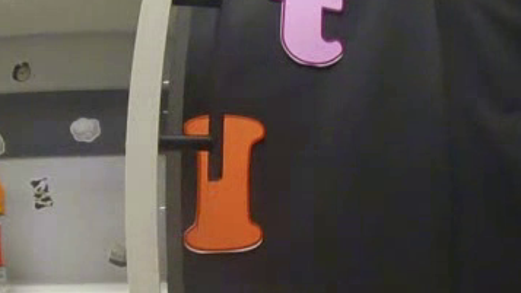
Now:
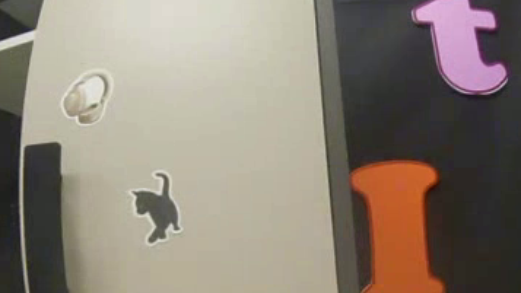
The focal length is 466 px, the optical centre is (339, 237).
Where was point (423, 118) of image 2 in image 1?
[259, 81]
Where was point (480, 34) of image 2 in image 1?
[326, 13]
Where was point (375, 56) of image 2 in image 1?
[226, 22]
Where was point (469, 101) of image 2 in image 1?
[303, 70]
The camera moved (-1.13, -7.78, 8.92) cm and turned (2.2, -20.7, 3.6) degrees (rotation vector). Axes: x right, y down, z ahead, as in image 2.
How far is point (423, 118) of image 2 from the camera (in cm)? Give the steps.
Match in image 1: (259, 81)
Lens distortion: too large to triangulate
Depth ≈ 83.3 cm
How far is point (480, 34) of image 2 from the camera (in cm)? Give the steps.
Match in image 1: (326, 13)
Lens distortion: too large to triangulate
Depth ≈ 84.7 cm
